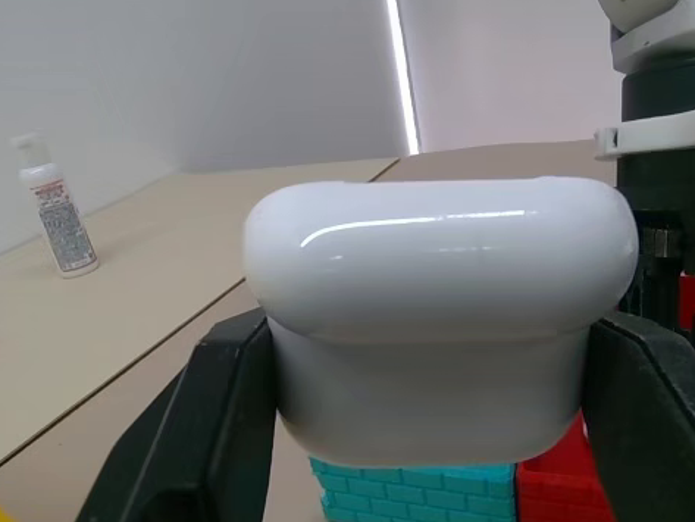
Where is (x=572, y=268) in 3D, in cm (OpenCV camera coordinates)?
(2.9, 0.1, 7.3)

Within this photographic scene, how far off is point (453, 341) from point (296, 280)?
25mm

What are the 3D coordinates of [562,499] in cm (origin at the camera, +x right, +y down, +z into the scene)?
(6.3, 7.1, 16.5)

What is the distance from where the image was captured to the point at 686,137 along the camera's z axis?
158 millimetres

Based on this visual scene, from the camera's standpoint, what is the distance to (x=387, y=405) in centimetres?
8.9

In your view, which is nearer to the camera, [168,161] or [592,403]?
[592,403]

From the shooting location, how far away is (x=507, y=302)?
0.075 m

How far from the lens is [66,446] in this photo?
11.54 inches

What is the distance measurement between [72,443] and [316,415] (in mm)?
256

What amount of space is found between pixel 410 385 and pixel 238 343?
2.7 centimetres

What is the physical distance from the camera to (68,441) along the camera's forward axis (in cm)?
29.7

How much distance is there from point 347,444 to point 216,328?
0.028 metres

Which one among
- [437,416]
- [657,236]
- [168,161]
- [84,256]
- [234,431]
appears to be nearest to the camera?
[234,431]

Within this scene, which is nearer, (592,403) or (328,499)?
(592,403)

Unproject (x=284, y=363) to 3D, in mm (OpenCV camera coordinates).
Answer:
(-10, 16, 90)

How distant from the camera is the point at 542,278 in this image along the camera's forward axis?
2.90 inches

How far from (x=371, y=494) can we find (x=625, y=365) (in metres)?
0.137

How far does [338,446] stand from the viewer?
91 mm

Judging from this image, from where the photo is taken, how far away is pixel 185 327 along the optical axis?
15.67 inches

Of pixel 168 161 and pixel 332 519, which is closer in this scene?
pixel 332 519

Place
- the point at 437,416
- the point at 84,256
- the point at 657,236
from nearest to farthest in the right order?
the point at 437,416 → the point at 657,236 → the point at 84,256

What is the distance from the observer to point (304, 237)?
0.074 m
